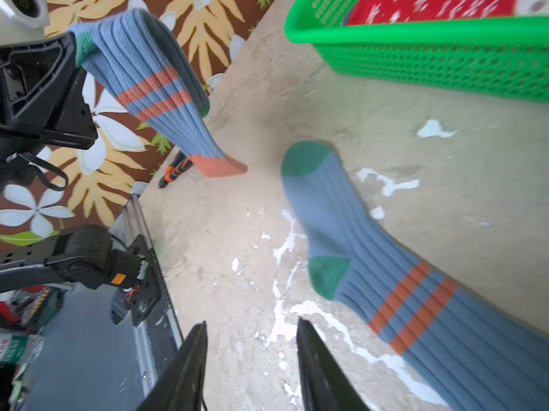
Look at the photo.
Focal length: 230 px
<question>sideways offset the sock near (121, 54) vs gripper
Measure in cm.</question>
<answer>10.2 centimeters left</answer>
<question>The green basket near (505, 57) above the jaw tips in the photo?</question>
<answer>yes</answer>
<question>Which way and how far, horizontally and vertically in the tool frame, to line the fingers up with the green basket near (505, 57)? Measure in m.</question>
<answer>0.184 meters right, 0.102 meters up</answer>
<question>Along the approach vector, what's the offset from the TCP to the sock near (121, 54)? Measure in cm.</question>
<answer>14.8 centimeters</answer>
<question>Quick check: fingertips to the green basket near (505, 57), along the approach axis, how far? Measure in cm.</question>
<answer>13.2 centimeters</answer>
